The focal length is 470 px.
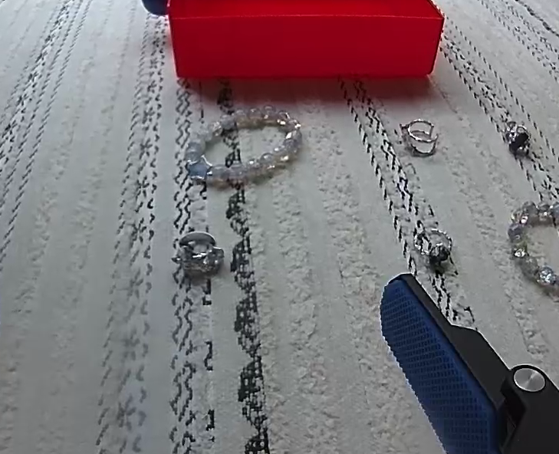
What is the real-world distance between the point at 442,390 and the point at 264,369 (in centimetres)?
12.4

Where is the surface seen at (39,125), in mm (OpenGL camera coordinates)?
(-169, 69, -297)

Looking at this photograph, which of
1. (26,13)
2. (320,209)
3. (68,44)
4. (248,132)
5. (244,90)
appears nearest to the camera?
(320,209)

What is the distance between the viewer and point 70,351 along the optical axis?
0.20 metres

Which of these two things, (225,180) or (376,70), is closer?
(225,180)

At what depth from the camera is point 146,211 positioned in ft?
0.84

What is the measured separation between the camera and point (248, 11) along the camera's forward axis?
1.333ft

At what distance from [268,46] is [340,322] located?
0.20 m

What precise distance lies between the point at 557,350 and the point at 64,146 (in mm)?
319

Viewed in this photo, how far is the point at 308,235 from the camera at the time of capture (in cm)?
25.0

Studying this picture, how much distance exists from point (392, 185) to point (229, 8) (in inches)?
9.83

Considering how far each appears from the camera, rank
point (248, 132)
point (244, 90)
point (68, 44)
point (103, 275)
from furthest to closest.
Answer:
point (68, 44) → point (244, 90) → point (248, 132) → point (103, 275)

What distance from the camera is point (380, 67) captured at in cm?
33.1

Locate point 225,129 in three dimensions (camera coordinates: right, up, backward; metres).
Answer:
(-0.035, 0.062, -0.299)

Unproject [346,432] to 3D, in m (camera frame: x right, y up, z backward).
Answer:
(0.031, -0.087, -0.186)

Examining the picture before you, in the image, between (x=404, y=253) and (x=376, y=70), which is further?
(x=376, y=70)

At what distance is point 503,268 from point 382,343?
3.30 inches

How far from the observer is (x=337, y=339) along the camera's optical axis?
8.40 inches

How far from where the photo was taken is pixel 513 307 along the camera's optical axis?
0.736ft

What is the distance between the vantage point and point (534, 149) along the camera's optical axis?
0.985 ft

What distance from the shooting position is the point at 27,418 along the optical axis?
17.6cm

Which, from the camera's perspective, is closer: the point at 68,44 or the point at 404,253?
the point at 404,253

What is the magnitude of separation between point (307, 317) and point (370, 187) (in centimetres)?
9.3
